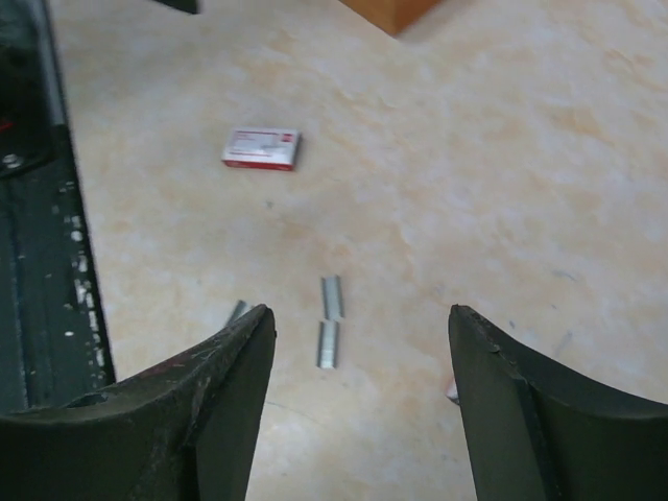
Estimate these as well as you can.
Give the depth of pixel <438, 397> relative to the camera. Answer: 32.3 cm
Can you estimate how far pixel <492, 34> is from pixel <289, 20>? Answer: 22.3 cm
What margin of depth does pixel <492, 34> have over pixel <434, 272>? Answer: 8.8 cm
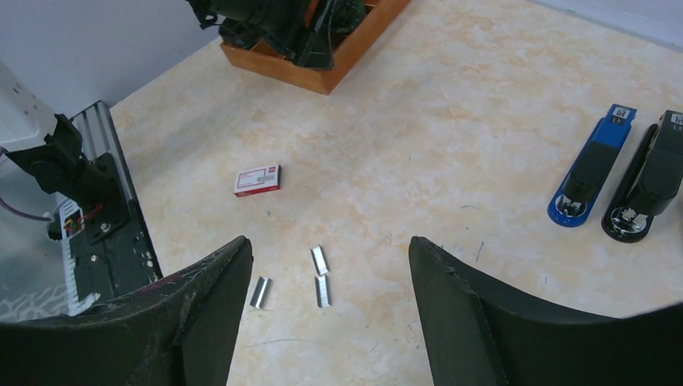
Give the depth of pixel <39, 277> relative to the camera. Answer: 52.6 cm
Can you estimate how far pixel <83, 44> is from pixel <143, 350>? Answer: 86.3 cm
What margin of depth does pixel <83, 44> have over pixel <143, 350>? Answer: 63.1 cm
